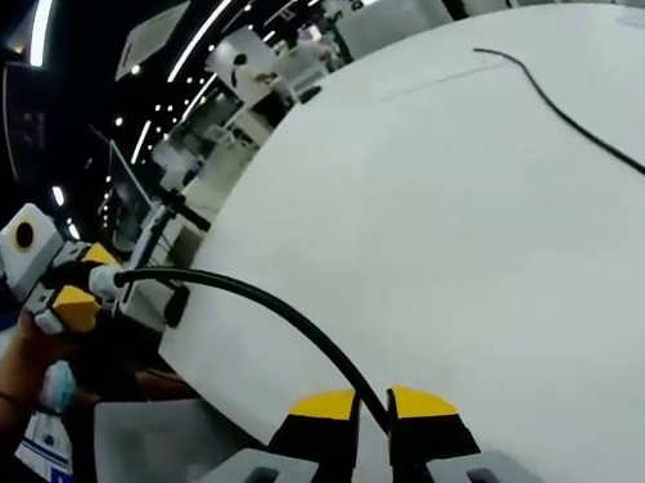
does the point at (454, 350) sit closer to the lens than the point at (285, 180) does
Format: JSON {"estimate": true}
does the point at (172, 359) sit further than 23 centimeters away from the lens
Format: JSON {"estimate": true}
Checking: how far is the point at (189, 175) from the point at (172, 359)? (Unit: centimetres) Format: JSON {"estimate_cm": 571.7}
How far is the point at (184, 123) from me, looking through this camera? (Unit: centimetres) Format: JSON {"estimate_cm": 521.0}
